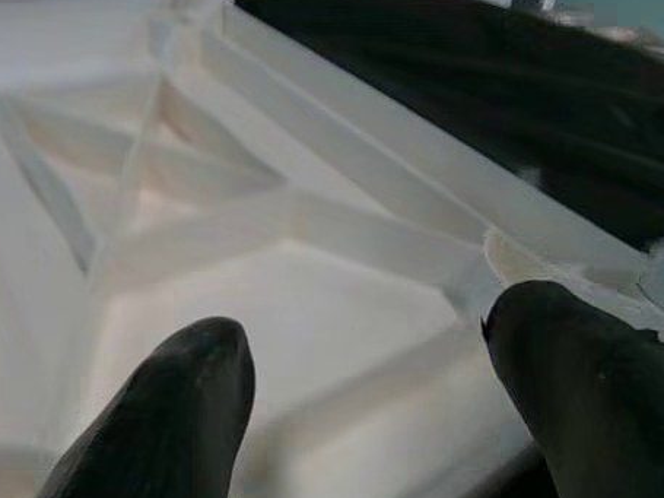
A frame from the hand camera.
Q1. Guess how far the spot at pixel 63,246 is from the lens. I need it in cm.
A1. 23 centimeters

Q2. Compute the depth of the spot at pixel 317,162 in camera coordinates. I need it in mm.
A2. 335 millimeters

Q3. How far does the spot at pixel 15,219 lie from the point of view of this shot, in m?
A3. 0.24 meters

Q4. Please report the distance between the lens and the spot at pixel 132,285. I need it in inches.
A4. 9 inches

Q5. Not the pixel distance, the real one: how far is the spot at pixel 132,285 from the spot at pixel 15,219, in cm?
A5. 6 centimeters

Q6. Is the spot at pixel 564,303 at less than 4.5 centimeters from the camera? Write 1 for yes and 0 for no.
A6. 0

